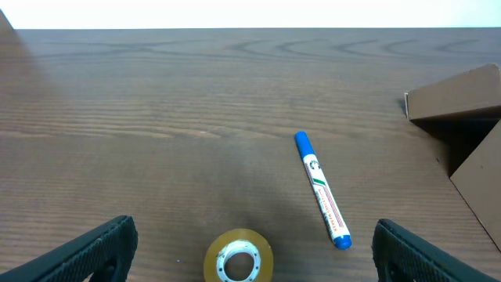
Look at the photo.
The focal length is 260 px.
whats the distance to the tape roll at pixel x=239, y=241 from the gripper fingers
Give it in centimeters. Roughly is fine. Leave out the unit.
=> 13
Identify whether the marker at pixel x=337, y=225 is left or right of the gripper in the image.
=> right
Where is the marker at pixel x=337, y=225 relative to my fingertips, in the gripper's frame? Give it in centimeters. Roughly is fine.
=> right by 8, down by 10 and forward by 10
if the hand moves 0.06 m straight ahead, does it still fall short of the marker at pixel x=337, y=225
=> Yep.
